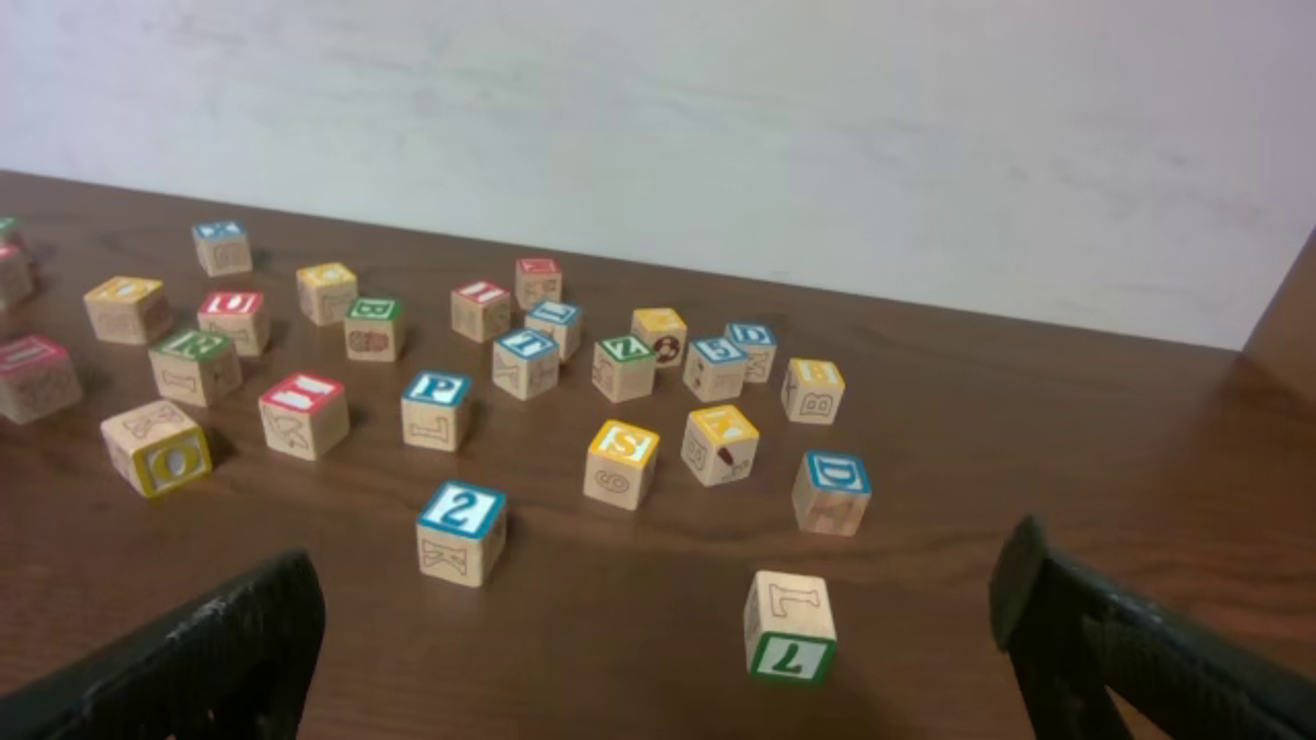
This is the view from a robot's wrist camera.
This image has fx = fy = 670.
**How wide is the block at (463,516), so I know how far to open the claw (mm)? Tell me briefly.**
39 millimeters, roughly.

